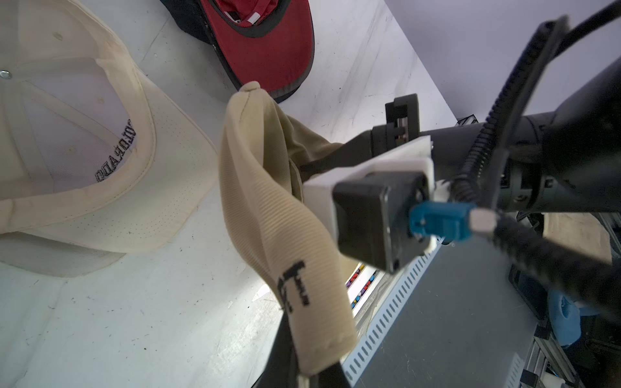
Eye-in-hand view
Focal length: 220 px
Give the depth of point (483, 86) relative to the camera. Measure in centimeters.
56.7 centimeters

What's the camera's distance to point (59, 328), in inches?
9.4 inches

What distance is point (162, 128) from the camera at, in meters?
0.234 meters

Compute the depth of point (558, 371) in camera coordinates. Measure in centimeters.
59.3 centimeters

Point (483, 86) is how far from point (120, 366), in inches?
34.4 inches

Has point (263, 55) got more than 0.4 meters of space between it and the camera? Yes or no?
no

